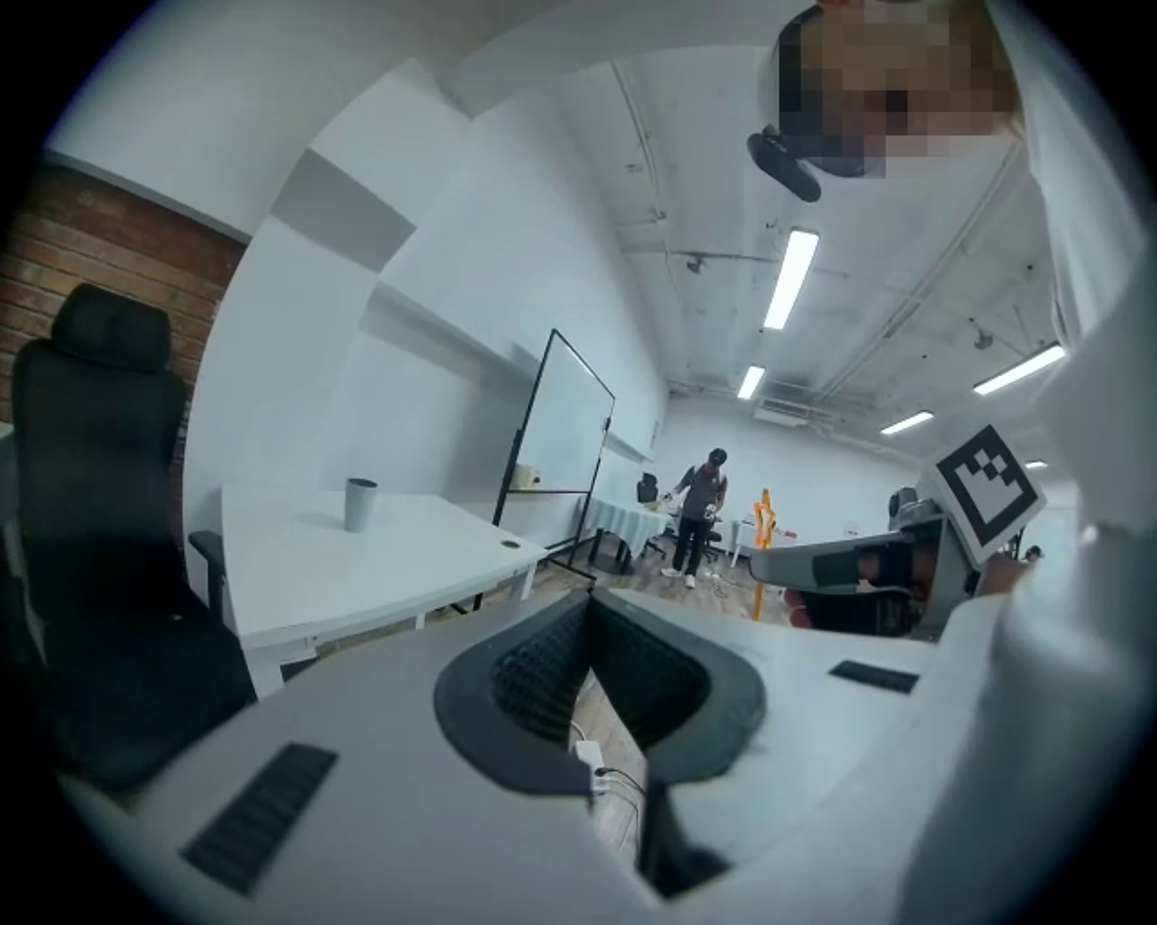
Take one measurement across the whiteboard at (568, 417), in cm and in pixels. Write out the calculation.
Actual span ≈ 84.9 cm
Opposite edges: (548, 491), (584, 364)
Span in the image = √((584 - 548)² + (491 - 364)²) = 132 px
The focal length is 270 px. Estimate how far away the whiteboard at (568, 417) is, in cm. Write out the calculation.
Distance = focal length × actual span / span in the image = 270 × 84.9 / 132 = 173.7 cm
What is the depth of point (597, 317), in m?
2.040
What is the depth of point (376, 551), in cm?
49.6
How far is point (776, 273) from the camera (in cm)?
185.6
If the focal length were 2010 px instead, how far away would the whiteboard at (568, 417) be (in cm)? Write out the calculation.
Distance = focal length × actual span / span in the image = 2010 × 84.9 / 132 = 1292.8 cm
